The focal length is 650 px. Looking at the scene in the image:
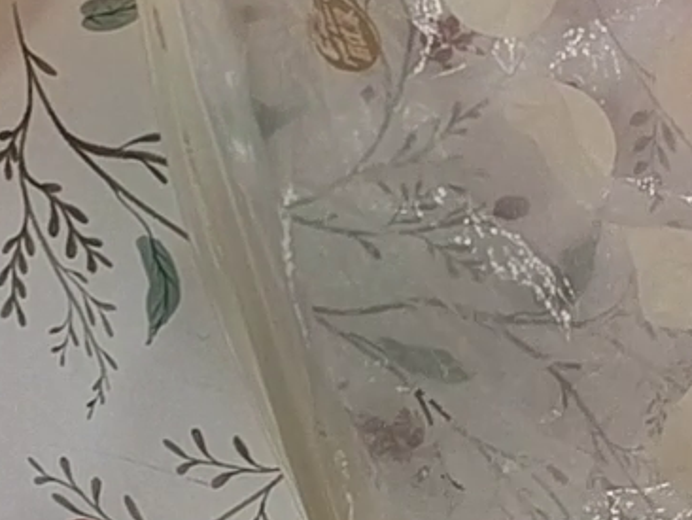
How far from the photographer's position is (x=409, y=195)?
0.16 meters

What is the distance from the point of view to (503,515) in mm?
168

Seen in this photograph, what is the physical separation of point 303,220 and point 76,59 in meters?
0.07

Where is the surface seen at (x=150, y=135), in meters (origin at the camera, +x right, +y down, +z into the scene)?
(-0.049, -0.031, 0.155)

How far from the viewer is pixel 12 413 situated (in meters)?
0.16

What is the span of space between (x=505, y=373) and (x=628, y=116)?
0.252ft

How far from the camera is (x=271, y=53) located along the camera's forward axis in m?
0.15

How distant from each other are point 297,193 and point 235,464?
0.07 meters

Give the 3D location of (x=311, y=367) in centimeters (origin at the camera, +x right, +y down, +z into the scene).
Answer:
(-0.9, 2.7, 16.1)

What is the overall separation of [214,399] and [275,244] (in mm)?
43

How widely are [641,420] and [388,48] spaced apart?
12.4cm

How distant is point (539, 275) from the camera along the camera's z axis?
6.43 inches

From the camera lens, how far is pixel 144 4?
0.499 ft

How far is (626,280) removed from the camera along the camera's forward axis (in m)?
0.17

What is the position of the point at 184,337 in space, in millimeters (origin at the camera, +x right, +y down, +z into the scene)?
(-41, 20, 159)

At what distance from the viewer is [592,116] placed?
0.16 metres

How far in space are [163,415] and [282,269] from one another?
0.05 m

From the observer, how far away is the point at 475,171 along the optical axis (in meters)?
0.16
